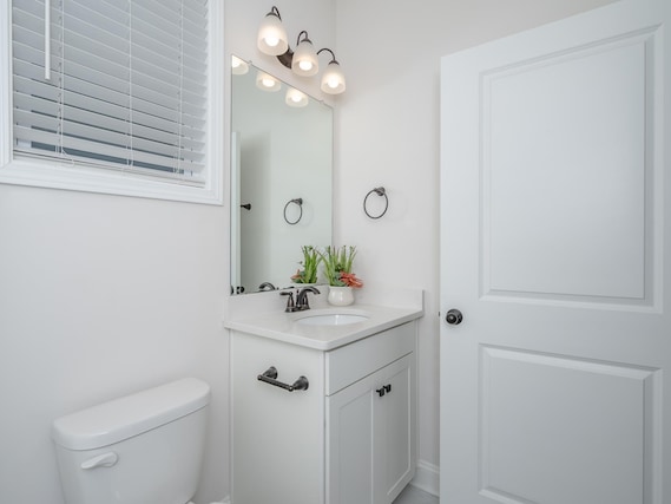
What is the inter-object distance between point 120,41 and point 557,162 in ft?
5.15

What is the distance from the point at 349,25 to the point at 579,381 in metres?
2.13

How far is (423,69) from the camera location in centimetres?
178

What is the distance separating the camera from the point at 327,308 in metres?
1.87

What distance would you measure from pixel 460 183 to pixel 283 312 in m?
1.01

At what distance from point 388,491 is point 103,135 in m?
1.79

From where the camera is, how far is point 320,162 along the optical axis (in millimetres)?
2022

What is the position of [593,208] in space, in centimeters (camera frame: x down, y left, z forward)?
(-15, -87, 117)

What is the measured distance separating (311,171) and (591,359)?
4.99 ft

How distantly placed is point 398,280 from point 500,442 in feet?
2.76

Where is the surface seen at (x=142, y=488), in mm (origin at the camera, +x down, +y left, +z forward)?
(673, 552, 995)

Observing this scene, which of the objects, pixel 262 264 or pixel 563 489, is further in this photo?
pixel 262 264

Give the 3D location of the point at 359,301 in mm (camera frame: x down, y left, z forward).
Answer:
(284, -135, 1994)

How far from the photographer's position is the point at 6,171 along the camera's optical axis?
37.6 inches

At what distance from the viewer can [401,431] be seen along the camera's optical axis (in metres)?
1.63

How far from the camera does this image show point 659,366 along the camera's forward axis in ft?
3.51

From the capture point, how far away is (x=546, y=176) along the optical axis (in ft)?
4.05

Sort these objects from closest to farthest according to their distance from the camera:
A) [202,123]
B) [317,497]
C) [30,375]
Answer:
[30,375]
[317,497]
[202,123]

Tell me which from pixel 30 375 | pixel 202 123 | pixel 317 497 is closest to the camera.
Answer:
pixel 30 375

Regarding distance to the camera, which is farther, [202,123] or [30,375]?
[202,123]

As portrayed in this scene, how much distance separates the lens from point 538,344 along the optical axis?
49.0 inches

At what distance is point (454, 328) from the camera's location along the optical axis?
1.40m

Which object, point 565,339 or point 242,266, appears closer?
point 565,339
